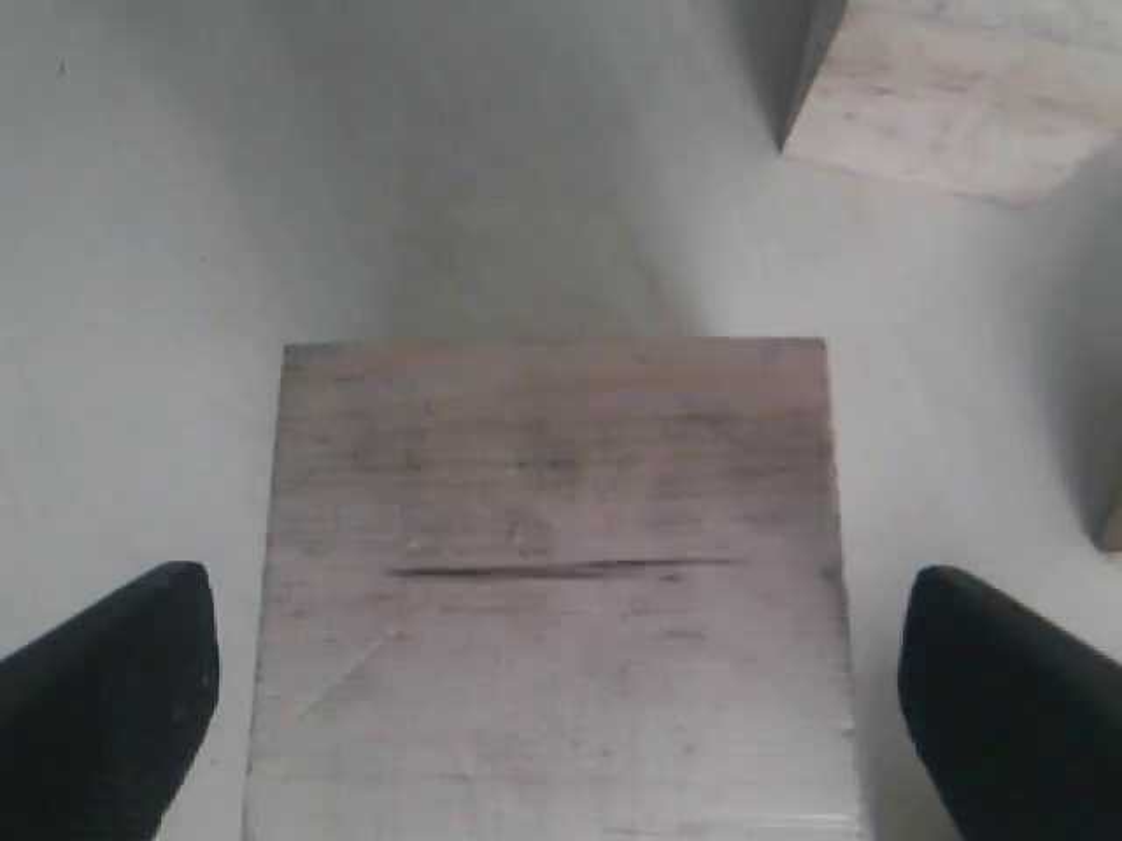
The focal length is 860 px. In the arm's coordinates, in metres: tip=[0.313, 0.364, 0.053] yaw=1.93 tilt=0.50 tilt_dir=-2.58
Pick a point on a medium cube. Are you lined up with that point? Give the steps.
Medium cube: pixel (958, 86)
Spot straight below the gripper: (554, 616)
Gap right in the picture: about 0.073 m
Gap up in the picture: about 0.099 m
Picture right, in the arm's axes = (cos(yaw), sin(yaw)) = (cos(1.93), sin(1.93)) = (-0.352, 0.936)
Picture up, in the arm's axes = (-sin(yaw), cos(yaw)) = (-0.936, -0.352)
Move = gap right * picture right + gap up * picture up = 0.073 * (-0.352, 0.936) + 0.099 * (-0.936, -0.352) = (-0.118, 0.033) m
Target = tip + move = (0.313, 0.364) + (-0.118, 0.033) = (0.195, 0.397) m
Distance to move = sqrt((-0.118)^2 + 0.033^2) = 0.123 m
Lined up (within 0.02 m)? 0.123 >= 0.02, so no
